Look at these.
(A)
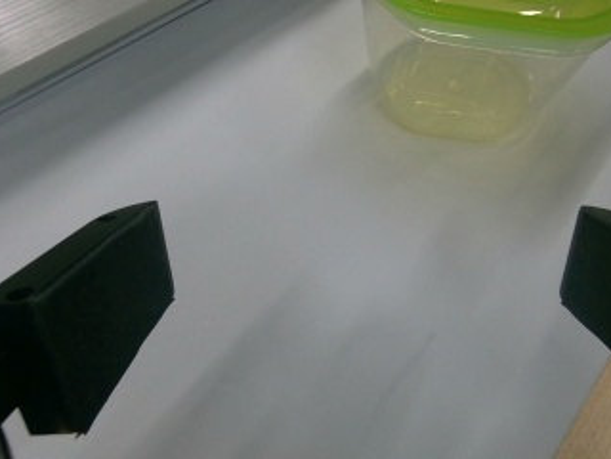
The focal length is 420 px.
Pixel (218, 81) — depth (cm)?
About 19.5 cm.

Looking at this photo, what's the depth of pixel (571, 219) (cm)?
About 15.0 cm.

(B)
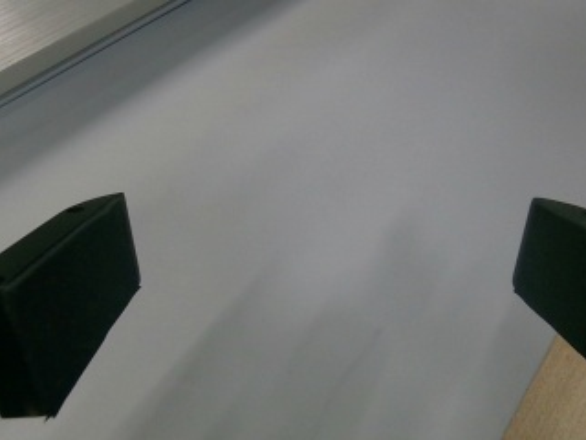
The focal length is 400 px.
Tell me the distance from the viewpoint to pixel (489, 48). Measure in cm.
About 21.5 cm.

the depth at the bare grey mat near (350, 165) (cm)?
About 17.0 cm.

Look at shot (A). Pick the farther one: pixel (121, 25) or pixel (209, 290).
Pixel (121, 25).

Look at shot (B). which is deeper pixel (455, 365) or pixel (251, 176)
Pixel (251, 176).

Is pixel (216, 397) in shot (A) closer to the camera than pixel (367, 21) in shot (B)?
Yes.

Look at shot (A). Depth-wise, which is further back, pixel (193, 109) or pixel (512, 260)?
Pixel (193, 109).

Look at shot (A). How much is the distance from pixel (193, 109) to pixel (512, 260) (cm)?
About 14.5 cm.

